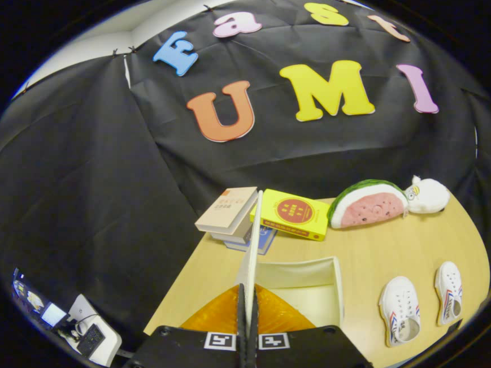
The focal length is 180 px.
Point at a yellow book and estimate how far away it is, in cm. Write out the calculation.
Location: (294, 213)
Opposite edges: (262, 207), (327, 223)
Span in pixels = sqrt((327 - 262)^2 + (223 - 207)^2) = 67 px
Physical span ≈ 23.5 cm
Distance = focal length * physical span / span in pixels = 180 * 23.5 / 67 = 63.1 cm
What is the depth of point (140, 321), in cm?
65.1
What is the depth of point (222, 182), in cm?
95.2
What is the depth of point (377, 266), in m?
0.395
